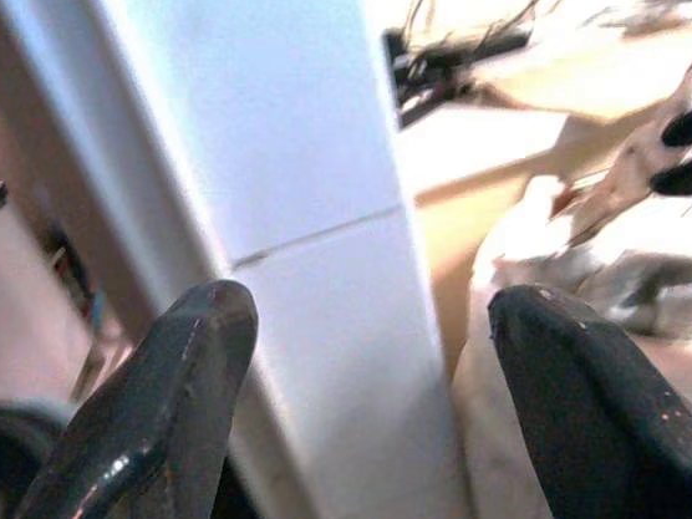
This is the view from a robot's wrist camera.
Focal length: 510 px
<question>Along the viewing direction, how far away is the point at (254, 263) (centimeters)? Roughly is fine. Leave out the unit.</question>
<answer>33</answer>
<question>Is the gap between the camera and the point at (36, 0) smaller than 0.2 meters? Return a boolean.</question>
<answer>False</answer>
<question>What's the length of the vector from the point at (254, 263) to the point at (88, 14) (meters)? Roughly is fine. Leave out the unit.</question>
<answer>0.17</answer>
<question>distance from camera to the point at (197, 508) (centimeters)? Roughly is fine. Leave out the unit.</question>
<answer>7</answer>
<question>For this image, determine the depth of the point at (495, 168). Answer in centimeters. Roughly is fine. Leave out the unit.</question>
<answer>59</answer>
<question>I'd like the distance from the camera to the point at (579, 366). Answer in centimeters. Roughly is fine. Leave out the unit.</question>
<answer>7</answer>
